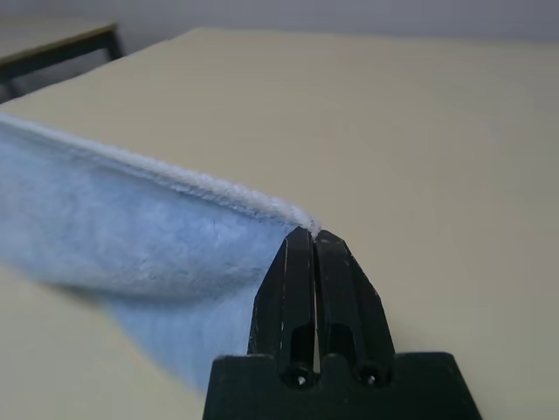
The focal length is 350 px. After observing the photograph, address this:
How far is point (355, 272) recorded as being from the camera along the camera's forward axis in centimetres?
9.7

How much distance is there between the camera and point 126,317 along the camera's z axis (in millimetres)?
238

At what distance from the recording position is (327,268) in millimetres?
98

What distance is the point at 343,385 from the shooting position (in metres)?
0.06

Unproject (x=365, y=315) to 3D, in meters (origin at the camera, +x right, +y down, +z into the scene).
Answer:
(0.021, 0.025, 0.082)

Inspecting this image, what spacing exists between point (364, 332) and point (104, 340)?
0.23 meters

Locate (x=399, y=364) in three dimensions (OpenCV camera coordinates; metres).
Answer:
(0.023, 0.029, 0.065)

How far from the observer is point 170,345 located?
8.42 inches

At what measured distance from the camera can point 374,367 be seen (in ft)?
0.22

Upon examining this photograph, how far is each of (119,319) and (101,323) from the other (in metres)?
0.02

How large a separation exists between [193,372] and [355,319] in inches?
6.15

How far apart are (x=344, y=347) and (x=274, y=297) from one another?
22 millimetres

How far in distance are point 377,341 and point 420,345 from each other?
170 mm

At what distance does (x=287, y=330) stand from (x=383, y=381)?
0.076 ft

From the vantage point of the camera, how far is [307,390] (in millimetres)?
60

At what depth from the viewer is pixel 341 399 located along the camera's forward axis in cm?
5.8

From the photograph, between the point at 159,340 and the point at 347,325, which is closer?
the point at 347,325

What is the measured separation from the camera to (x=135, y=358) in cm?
22.8

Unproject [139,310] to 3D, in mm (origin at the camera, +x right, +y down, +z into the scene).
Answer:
(-92, 67, 231)
